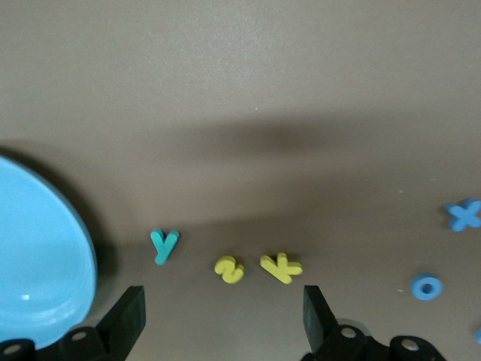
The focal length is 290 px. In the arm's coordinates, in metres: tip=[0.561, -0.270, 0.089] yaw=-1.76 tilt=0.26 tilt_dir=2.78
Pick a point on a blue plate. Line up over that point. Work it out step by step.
Blue plate: at (47, 255)
Going straight down, the gripper lands at: (235, 218)
Offset right in the image ≈ -0.172 m
Offset up in the image ≈ -0.033 m
Image right, in the arm's axes = (cos(yaw), sin(yaw)) = (cos(-1.76), sin(-1.76)) = (-0.188, -0.982)
Image up, in the arm's axes = (-sin(yaw), cos(yaw)) = (0.982, -0.188)
Move = offset right * image right + offset up * image up = -0.172 * (-0.188, -0.982) + (-0.033) * (0.982, -0.188) = (0.000, 0.175) m
Target = tip + move = (0.561, -0.270) + (0.000, 0.175) = (0.561, -0.095) m
Length of the move = sqrt(0.000^2 + 0.175^2) = 0.175 m
Lined up to begin with (within 0.02 m)? 0.175 >= 0.02, so no
